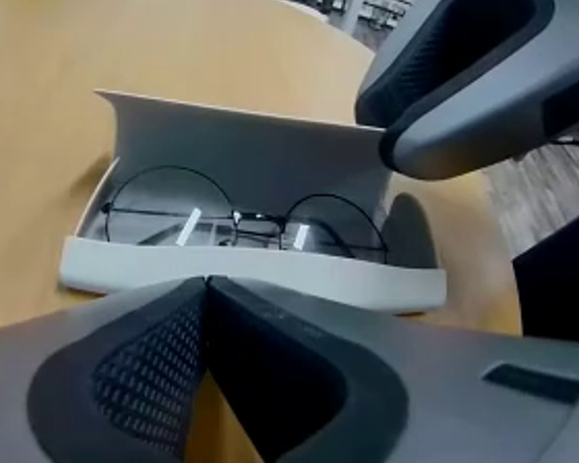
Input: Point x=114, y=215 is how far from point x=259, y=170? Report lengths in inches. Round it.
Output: Straight line: 3 inches.
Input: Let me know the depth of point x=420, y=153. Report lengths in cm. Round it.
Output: The depth is 12 centimeters.
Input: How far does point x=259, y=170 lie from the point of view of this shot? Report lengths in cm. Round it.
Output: Depth: 15 centimeters.
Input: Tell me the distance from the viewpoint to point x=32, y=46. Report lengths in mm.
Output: I'd say 189 millimeters.
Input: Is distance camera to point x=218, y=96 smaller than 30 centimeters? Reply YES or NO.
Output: YES
